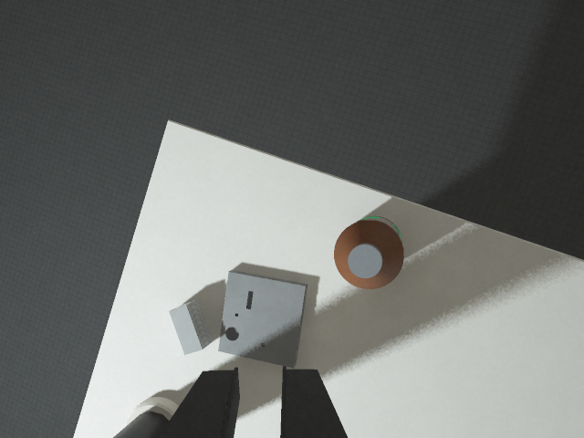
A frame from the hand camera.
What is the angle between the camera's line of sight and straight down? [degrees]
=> approx. 13°
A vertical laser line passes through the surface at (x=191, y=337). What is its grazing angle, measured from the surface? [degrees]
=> approx. 90°
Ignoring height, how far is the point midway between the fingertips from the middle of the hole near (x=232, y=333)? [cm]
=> approx. 21 cm
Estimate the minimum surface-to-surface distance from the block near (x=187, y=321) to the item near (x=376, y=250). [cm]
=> approx. 21 cm
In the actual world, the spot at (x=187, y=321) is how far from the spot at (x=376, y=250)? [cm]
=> approx. 30 cm
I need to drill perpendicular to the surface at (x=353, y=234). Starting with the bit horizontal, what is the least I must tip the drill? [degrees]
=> approx. 33°
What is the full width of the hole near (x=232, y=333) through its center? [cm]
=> approx. 2 cm
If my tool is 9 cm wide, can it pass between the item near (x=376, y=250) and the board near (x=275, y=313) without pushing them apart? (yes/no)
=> no
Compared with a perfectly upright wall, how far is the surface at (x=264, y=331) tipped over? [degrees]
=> approx. 90°
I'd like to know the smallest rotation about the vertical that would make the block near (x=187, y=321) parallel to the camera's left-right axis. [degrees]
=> approx. 69°
